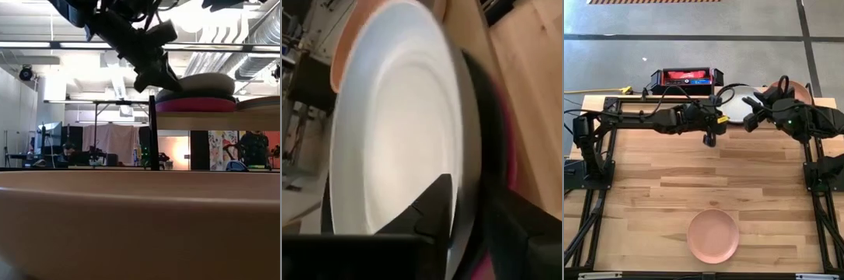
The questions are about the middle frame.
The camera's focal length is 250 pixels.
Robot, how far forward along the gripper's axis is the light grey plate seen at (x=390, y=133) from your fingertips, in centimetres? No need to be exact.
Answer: about 10 centimetres
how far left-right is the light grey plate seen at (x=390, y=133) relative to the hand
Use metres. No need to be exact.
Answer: left: 0.06 metres
